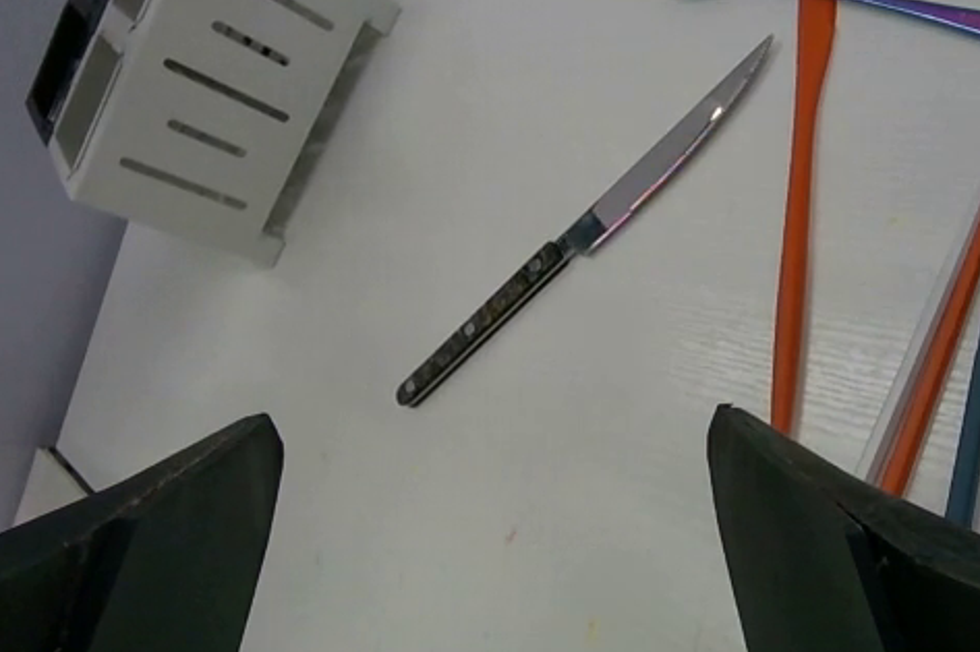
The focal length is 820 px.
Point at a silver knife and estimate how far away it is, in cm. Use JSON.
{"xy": [653, 170], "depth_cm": 33.1}
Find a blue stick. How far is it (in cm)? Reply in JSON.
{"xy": [970, 452], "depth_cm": 22.6}
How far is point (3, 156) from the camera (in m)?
0.72
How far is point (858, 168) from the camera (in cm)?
27.2
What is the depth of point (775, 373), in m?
0.27
